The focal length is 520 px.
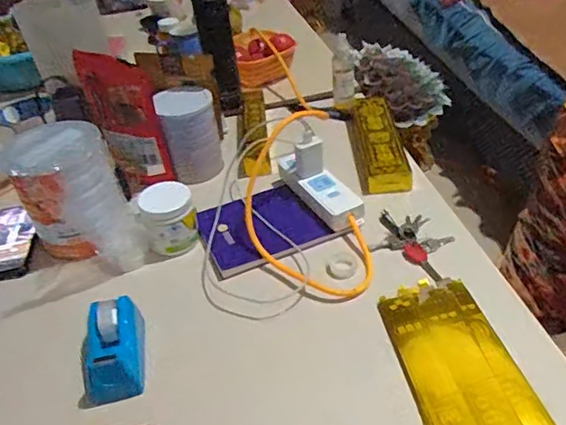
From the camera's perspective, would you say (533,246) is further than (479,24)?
No

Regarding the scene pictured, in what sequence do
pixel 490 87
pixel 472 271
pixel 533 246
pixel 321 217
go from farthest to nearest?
pixel 490 87
pixel 533 246
pixel 321 217
pixel 472 271

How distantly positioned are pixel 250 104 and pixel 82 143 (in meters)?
0.400

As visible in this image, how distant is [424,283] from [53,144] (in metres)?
0.533

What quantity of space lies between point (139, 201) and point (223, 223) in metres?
0.124

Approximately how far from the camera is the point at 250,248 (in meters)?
0.748

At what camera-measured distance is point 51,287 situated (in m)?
0.727

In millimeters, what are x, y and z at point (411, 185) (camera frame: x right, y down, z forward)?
(203, -42, 817)

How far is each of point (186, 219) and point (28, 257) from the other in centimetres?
24.6

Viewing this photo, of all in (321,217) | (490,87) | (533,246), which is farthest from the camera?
(490,87)

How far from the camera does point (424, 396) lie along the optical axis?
541mm

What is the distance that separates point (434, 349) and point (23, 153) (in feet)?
1.944

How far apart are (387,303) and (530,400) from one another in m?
0.185

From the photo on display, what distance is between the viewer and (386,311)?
0.630 meters

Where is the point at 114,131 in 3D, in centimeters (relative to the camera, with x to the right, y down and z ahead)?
(-27.3, -13.1, 85.8)

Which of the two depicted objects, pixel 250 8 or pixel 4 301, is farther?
pixel 250 8

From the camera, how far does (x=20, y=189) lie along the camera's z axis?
69.6cm

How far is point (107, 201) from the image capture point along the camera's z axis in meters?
0.726

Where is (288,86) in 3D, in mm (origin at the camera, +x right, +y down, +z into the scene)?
(12, -287, 1194)

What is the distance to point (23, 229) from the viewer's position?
0.821 m

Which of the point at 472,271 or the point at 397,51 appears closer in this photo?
the point at 472,271

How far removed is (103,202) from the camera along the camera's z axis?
2.381 ft

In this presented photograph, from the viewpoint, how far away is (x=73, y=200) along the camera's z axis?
0.715 m
